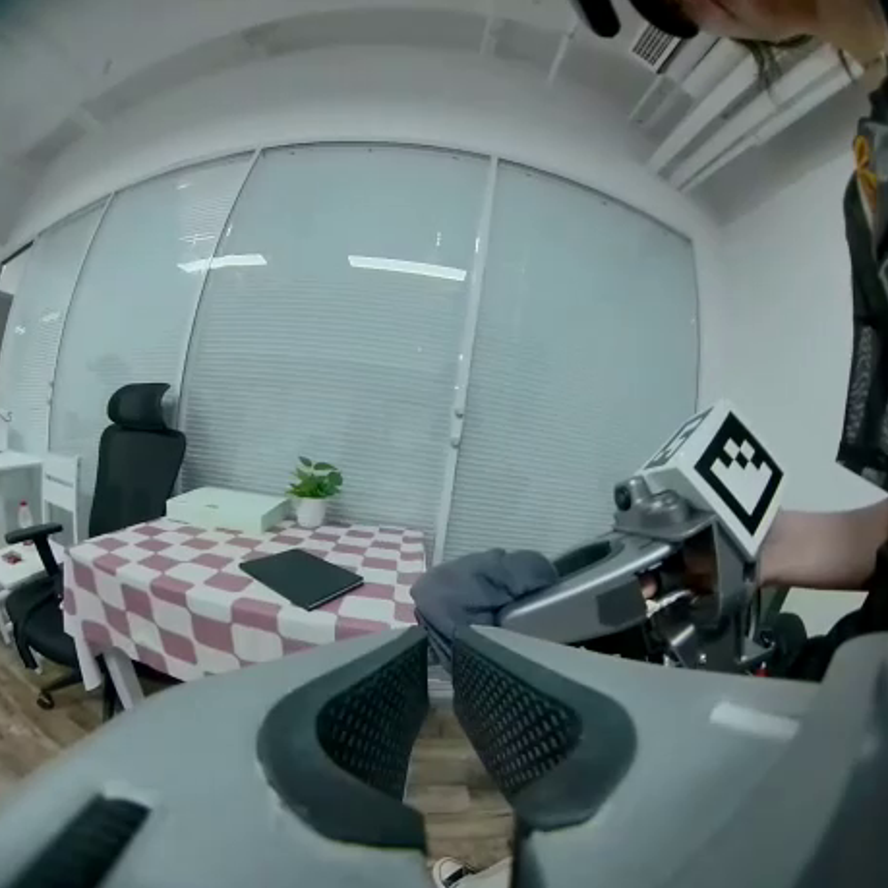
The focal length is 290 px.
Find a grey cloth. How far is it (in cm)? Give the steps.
Location: (471, 589)
Edge pixels: (449, 561), (496, 617)
Size in the image = √((496 − 449)² + (617 − 561)²) = 73 px
Actual size ≈ 4.0 cm
Depth = focal length × actual size / size in the image = 290 × 4.0 / 73 = 15.9 cm
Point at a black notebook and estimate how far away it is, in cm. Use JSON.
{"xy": [298, 575], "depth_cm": 52.8}
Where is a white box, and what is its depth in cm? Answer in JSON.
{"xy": [204, 507], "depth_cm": 69.3}
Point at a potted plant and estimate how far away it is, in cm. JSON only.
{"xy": [316, 482], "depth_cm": 87.8}
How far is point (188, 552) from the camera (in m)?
0.527
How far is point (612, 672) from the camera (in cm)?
6.4
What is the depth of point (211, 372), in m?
0.914
